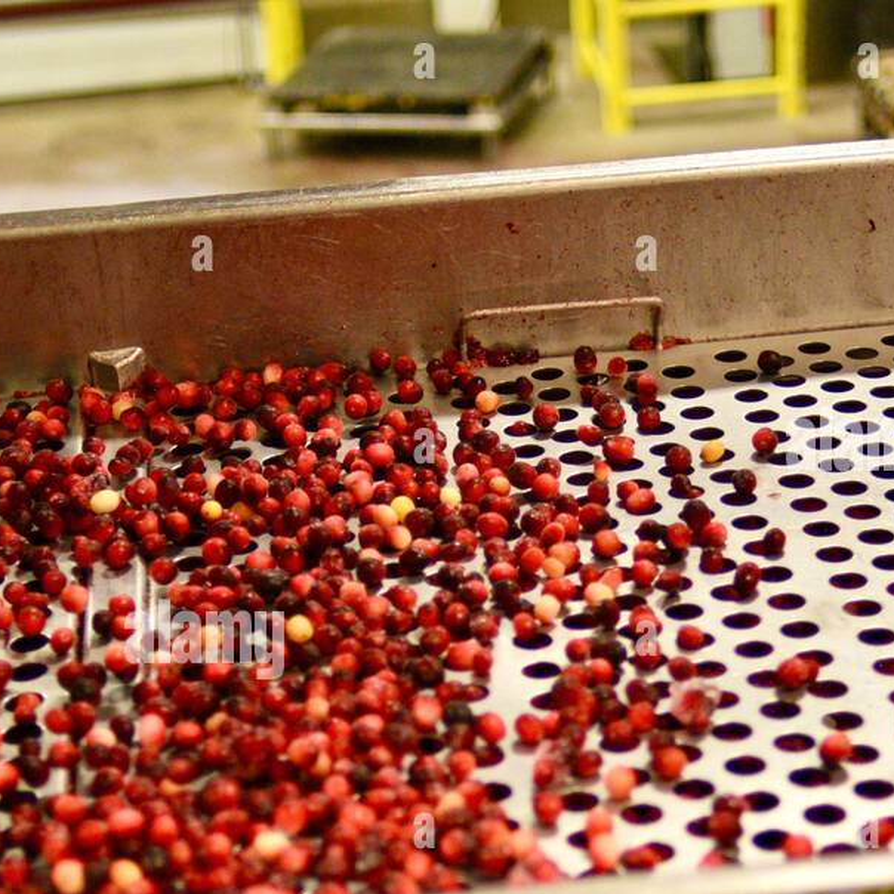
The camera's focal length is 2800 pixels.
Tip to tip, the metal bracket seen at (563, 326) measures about 0.13m.
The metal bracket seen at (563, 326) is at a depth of 1.73m.
